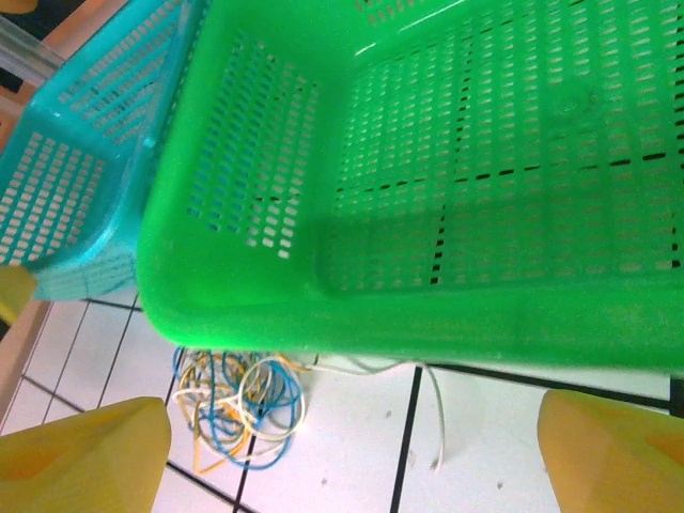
<question>Depth check: is the point at (432, 267) in front of the point at (601, 332) from the camera's point of view?</question>
<answer>No.</answer>
<question>Depth check: is the point at (347, 160) in front of the point at (453, 440) from the camera's point of view?</question>
<answer>No.</answer>
<question>Depth check: is the point at (498, 478) in front of the point at (545, 17) from the camera's point of view?</question>
<answer>Yes.</answer>
<question>depth from camera for the point at (370, 465)
[cm]</question>
<answer>20.4</answer>
<question>Estimate the distance that separates the point at (347, 160) and the point at (498, 478). [cm]</question>
<answer>20.0</answer>
<question>how far apart the point at (601, 332) and the point at (545, 17)
[cm]</question>
<answer>21.0</answer>
